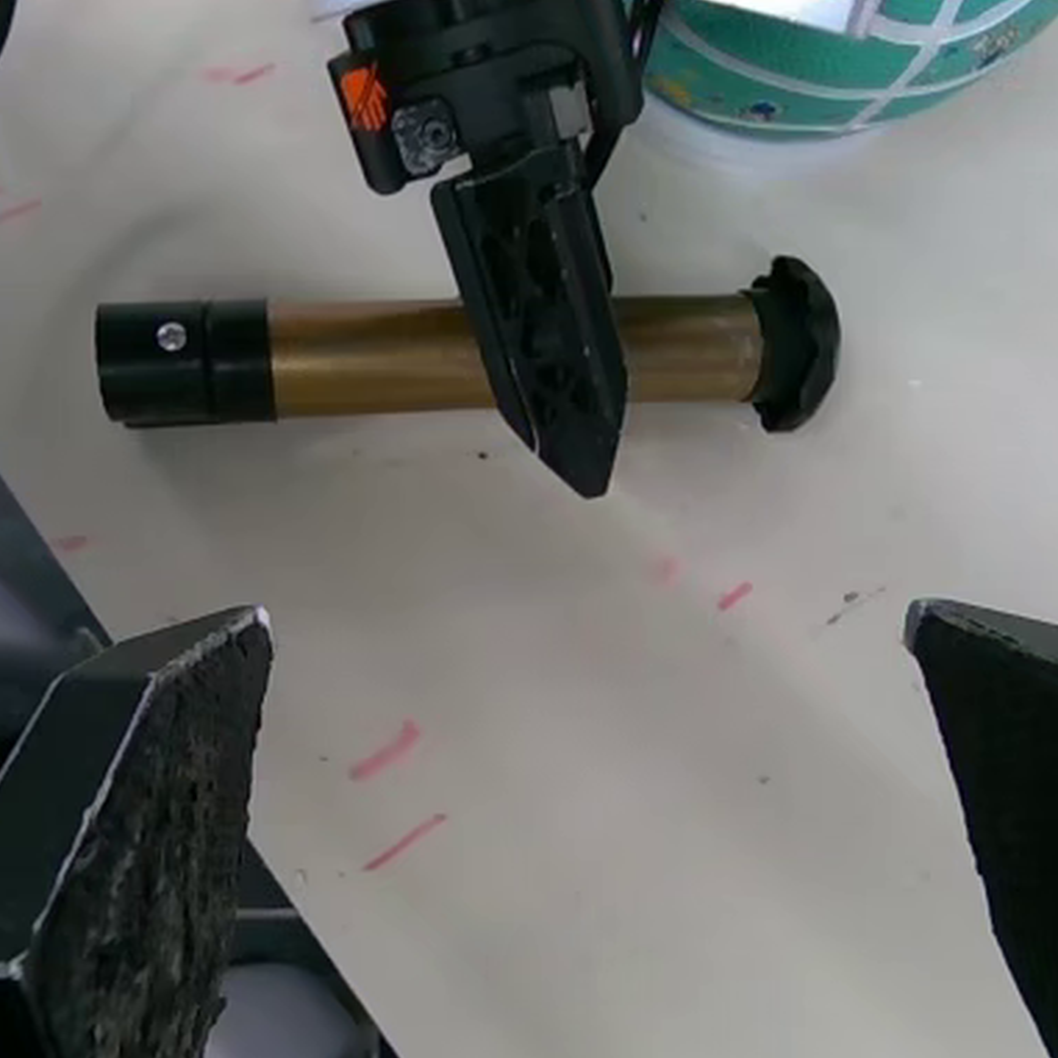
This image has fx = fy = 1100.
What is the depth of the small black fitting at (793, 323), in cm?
29.3
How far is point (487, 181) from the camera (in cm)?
21.4
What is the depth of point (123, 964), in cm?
6.6
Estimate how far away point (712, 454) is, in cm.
30.1
